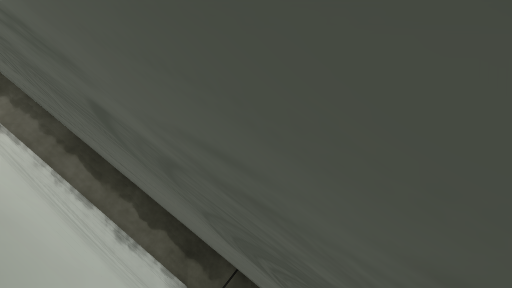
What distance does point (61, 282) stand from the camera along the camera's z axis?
0.357 metres

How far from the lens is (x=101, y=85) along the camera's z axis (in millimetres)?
446

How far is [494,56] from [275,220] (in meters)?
0.315

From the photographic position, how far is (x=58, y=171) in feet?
5.452

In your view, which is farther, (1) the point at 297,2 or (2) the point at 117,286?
(2) the point at 117,286

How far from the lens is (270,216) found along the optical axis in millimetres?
394

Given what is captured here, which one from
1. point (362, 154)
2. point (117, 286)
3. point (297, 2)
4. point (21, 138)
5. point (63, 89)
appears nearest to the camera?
point (297, 2)

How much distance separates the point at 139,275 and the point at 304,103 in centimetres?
70.9

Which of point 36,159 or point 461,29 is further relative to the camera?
point 36,159

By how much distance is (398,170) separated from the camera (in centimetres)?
16.3

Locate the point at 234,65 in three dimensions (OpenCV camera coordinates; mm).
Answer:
(-10, -35, 187)

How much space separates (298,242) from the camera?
1.319 ft

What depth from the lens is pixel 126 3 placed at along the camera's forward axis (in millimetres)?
215

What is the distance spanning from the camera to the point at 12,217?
0.432m

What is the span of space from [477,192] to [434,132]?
1.14 inches

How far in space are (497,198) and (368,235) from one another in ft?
0.393

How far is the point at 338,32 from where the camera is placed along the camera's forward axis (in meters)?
0.122

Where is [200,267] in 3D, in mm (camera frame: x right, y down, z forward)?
(-203, 452, 1519)

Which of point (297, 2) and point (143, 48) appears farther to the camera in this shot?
point (143, 48)

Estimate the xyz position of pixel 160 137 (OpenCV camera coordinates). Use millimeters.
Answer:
(-105, -7, 455)

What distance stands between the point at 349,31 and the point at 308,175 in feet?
0.417

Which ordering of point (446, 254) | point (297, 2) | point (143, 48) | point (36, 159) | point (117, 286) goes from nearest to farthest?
point (297, 2) → point (446, 254) → point (143, 48) → point (117, 286) → point (36, 159)

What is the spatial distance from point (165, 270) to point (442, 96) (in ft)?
4.617
